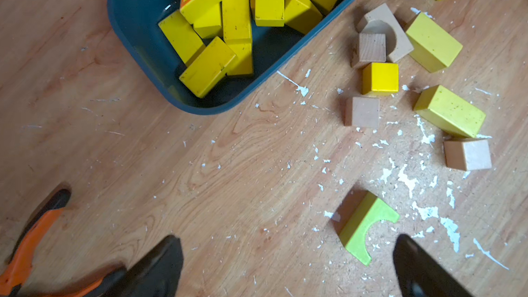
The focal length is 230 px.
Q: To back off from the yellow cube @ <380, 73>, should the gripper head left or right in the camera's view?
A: Left
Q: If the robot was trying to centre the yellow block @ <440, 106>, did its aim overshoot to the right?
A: No
